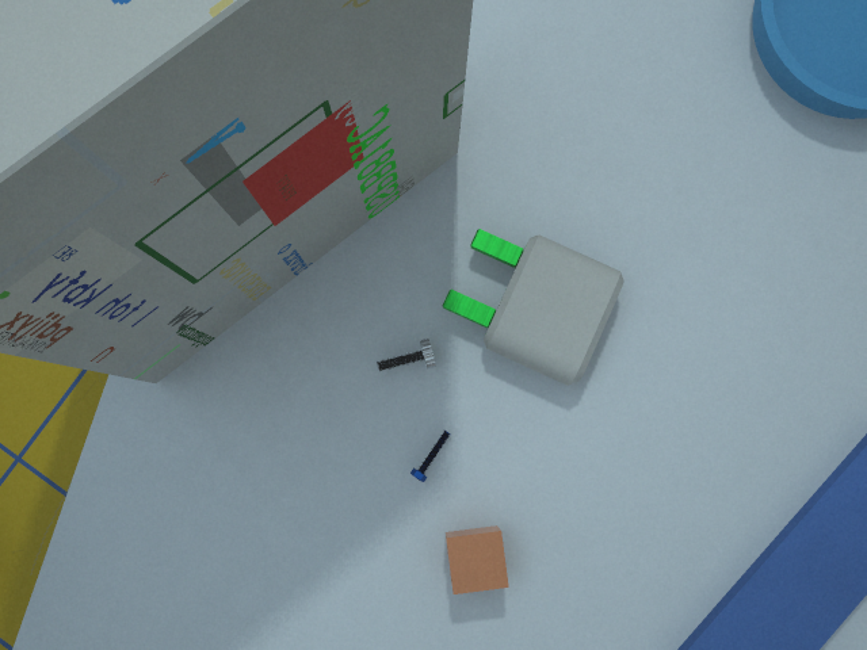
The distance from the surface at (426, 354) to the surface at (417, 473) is 0.039m.
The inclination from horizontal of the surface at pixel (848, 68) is 0°.
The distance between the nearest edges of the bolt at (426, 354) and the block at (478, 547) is 0.053m.
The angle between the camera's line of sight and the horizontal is 83°.
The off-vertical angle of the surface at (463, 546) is 90°.
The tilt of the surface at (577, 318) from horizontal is 0°.
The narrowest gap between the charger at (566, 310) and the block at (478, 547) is 0.050m.
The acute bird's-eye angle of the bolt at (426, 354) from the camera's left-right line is 15°.
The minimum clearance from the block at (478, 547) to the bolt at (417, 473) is 0.018m.
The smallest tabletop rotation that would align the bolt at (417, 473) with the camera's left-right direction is 56°.
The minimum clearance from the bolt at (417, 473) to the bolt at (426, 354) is 0.021m.
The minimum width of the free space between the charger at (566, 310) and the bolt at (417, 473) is 0.030m.
